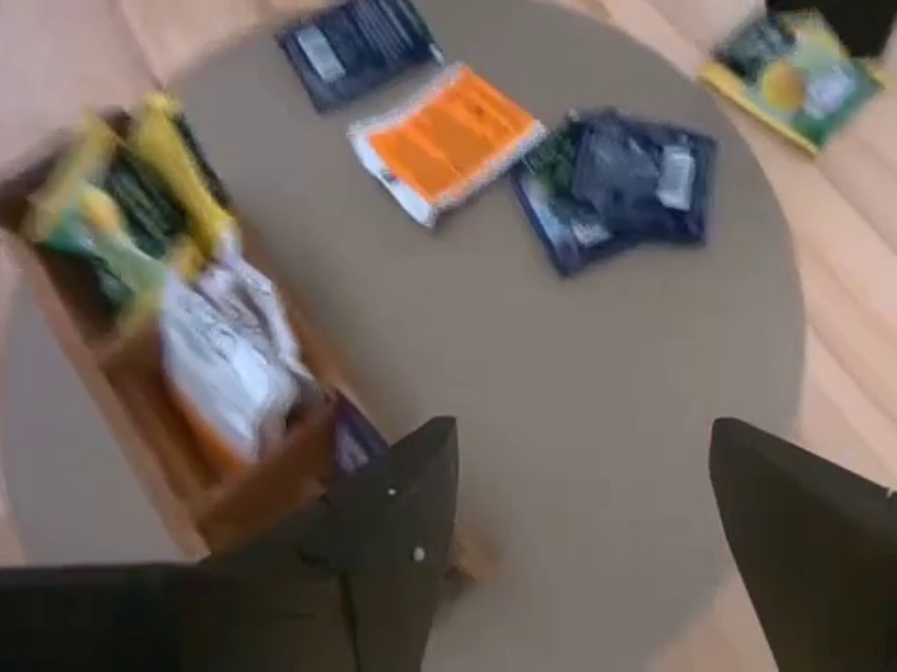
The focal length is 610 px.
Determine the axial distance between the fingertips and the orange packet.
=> about 22.7 cm
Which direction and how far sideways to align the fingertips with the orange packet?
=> left 5.4 cm
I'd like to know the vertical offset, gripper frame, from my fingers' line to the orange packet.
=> up 4.5 cm
